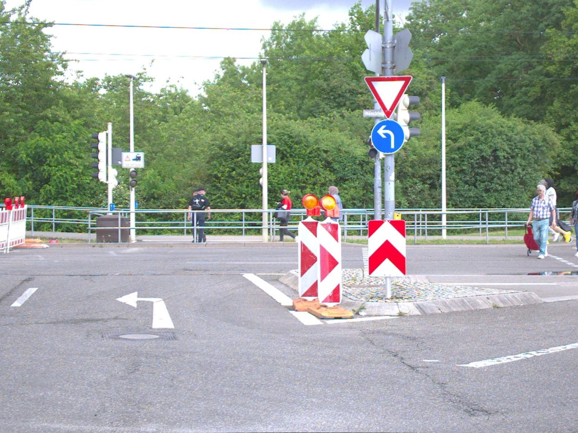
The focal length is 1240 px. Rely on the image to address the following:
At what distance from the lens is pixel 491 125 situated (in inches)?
2088

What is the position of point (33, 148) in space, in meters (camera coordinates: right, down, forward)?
(-10.17, -2.68, 49.47)

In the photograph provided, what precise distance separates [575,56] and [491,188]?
22889 millimetres

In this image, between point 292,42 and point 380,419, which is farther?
point 292,42

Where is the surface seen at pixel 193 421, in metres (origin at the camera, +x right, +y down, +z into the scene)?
(-0.66, 1.40, 8.53)

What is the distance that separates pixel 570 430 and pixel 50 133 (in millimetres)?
43294

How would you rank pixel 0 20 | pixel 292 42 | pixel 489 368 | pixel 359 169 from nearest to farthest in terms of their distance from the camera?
pixel 489 368 < pixel 359 169 < pixel 0 20 < pixel 292 42

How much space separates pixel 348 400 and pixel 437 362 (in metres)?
2.48

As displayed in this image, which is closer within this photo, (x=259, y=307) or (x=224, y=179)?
(x=259, y=307)

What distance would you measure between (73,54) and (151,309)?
1473 inches

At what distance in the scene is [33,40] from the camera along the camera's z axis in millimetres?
50634

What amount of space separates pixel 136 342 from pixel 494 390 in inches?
183

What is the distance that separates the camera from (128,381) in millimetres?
10351

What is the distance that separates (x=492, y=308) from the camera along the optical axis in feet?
54.0

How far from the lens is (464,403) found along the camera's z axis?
31.0 feet

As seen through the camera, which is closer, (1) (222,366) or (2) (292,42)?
(1) (222,366)

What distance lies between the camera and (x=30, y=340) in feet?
42.9

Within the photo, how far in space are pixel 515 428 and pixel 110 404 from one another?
9.76 feet

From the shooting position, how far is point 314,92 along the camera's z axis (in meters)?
76.5

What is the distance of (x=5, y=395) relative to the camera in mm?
9574

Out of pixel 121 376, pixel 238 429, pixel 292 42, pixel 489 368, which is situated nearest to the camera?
pixel 238 429

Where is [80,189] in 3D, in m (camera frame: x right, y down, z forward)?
(-8.35, -1.08, 49.67)

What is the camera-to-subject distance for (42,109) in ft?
174
